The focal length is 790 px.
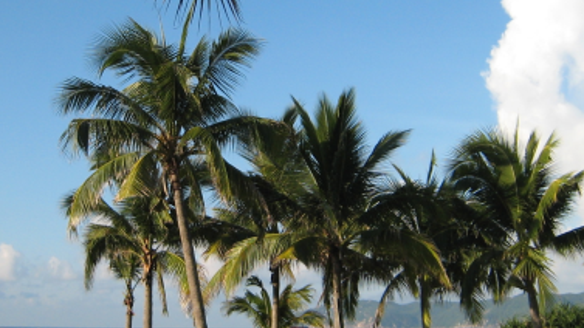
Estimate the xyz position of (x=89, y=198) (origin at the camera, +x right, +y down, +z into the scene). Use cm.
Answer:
(-469, 80, 1797)

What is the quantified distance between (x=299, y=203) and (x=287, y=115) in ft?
9.94

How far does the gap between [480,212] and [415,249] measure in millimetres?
3718

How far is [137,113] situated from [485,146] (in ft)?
31.6

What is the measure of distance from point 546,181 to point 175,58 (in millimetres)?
10860

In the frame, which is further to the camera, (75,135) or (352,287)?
(352,287)

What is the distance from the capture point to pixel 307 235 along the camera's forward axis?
2000 cm

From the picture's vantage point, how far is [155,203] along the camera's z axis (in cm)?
2365

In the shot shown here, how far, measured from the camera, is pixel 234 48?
1846 centimetres

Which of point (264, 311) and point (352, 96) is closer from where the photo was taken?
point (352, 96)

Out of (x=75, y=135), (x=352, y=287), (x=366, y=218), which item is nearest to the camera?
(x=75, y=135)

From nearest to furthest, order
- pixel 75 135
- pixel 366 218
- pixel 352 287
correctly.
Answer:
pixel 75 135, pixel 366 218, pixel 352 287

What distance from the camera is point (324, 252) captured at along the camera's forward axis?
2081 cm

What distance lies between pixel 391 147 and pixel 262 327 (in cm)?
1211

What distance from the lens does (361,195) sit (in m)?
20.7

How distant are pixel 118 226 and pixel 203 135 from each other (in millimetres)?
8961

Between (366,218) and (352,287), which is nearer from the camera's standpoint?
(366,218)

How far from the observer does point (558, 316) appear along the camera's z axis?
36.1 metres

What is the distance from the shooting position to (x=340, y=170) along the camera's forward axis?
20260 mm

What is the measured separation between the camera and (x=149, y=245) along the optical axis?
83.0 feet

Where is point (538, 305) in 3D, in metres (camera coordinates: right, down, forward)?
(6.55, 3.78, 21.62)

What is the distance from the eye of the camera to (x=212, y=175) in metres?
17.5

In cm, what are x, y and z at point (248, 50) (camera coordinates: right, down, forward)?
(-104, -270, 1869)
